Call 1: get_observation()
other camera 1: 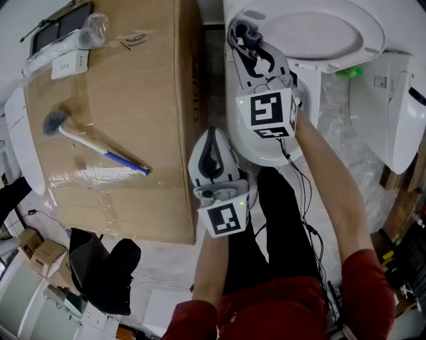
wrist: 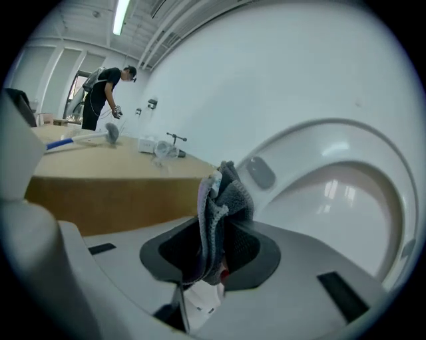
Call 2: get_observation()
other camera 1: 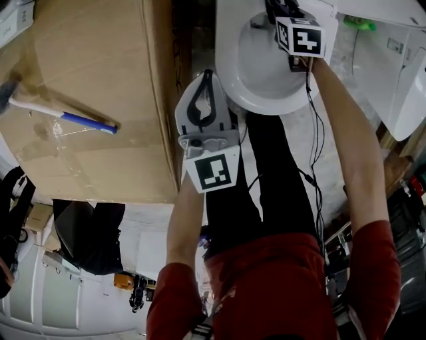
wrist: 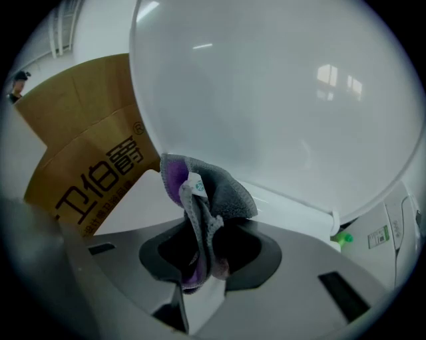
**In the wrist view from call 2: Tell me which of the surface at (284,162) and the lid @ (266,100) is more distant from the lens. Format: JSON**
{"value": "surface at (284,162)"}

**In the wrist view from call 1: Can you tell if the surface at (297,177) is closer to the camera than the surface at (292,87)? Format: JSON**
{"value": true}

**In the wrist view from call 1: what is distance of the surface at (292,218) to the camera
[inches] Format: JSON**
{"value_in": 3.5}

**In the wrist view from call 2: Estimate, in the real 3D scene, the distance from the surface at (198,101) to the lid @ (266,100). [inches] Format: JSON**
{"value_in": 2.6}

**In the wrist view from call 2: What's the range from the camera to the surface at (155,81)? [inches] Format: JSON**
{"value_in": 3.4}

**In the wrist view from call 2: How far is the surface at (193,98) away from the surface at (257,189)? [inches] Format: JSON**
{"value_in": 5.3}

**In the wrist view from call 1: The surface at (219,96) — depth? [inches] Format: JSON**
{"value_in": 17.7}

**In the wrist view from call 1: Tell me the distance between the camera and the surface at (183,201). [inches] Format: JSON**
{"value_in": 9.5}

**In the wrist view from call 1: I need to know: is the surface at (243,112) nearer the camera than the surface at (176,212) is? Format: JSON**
{"value": false}

